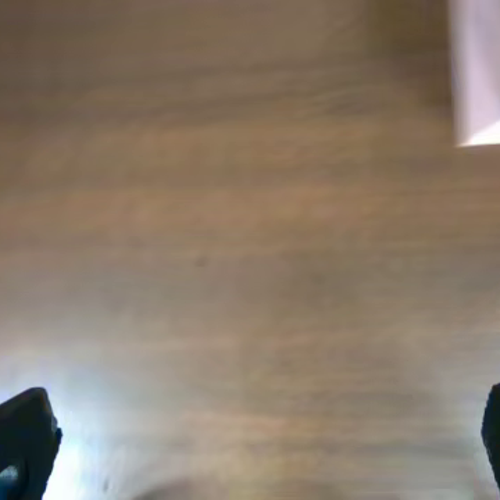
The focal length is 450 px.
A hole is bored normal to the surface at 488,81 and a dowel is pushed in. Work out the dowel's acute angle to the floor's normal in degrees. 90 deg
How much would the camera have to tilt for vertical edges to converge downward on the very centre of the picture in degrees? 7 deg
